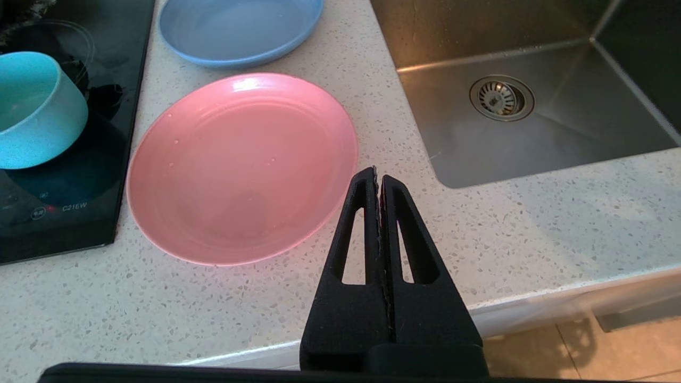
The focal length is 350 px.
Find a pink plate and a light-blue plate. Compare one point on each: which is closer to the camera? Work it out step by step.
Pink plate: pixel (242, 167), depth ≈ 31.3 cm
Light-blue plate: pixel (240, 26), depth ≈ 42.5 cm
Depths: 31.3 < 42.5
Closer: pink plate
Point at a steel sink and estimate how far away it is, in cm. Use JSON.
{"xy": [559, 143], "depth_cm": 56.6}
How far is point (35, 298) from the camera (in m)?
0.26
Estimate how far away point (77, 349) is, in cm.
24.3
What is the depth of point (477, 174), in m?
0.54
